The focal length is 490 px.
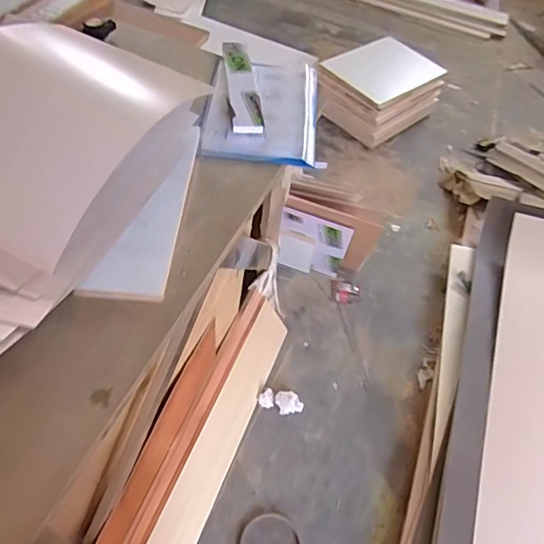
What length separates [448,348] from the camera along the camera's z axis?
1.652m

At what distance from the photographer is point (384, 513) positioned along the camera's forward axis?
135.0 centimetres

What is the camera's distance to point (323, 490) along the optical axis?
4.502 ft

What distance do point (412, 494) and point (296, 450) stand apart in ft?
1.108

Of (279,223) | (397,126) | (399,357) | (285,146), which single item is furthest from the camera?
(397,126)

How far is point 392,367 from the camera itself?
1.609 metres

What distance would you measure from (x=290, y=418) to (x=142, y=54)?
1092mm

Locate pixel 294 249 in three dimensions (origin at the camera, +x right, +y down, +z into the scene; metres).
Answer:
(0.079, -0.077, 1.706)

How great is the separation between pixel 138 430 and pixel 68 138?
0.781 meters

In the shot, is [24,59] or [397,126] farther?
[397,126]

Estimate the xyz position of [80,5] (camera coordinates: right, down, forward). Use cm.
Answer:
(-50.1, -69.6, 128.4)

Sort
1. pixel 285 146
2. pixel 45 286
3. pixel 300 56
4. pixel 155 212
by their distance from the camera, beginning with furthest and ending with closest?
pixel 300 56 > pixel 285 146 > pixel 155 212 > pixel 45 286

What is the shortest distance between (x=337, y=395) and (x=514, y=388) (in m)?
0.557

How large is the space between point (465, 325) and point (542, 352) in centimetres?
24.7

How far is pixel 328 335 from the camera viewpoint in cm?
170.1

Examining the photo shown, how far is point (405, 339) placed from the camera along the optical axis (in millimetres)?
1687

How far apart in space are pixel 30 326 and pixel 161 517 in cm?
74.6

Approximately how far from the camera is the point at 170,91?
54.86 inches

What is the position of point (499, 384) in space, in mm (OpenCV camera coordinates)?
(711, 351, 1538)

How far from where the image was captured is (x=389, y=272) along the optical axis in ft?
6.181

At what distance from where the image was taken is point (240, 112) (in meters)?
1.020

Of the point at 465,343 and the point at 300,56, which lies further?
the point at 465,343

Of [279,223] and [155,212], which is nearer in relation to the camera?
[155,212]
